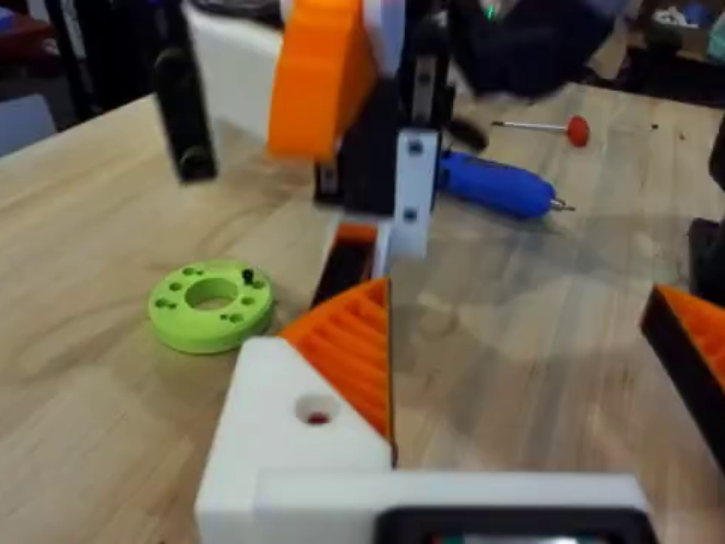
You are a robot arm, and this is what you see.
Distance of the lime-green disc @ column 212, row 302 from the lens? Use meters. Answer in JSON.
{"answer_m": 0.430}
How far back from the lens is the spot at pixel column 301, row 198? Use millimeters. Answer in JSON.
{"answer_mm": 566}
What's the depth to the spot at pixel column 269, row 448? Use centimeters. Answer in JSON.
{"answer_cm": 12.2}
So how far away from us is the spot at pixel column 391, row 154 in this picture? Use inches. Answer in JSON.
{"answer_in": 9.8}
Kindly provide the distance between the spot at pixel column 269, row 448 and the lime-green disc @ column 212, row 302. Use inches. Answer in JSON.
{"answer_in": 12.7}
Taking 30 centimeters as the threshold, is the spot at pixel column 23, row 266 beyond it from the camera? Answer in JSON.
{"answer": true}
